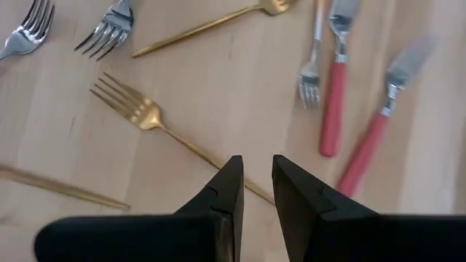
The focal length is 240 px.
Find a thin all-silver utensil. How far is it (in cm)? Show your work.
Position in the image: (26, 38)
Edge pixels: (19, 26), (43, 42)
Size in pixels = √((43 − 19)² + (42 − 26)²) = 29 px
Real size ≈ 2.4 cm
Distance = focal length × real size / size in pixels = 240 × 2.4 / 29 = 19.9 cm
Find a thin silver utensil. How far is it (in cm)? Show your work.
Position in the image: (111, 33)
Edge pixels: (99, 23), (122, 42)
Size in pixels = √((122 − 99)² + (42 − 23)²) = 30 px
Real size ≈ 2.7 cm
Distance = focal length × real size / size in pixels = 240 × 2.7 / 30 = 21.6 cm
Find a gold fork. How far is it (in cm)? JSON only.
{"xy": [125, 99], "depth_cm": 21.8}
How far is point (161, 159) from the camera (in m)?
0.222
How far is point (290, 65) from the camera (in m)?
0.244
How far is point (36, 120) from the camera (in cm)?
20.6
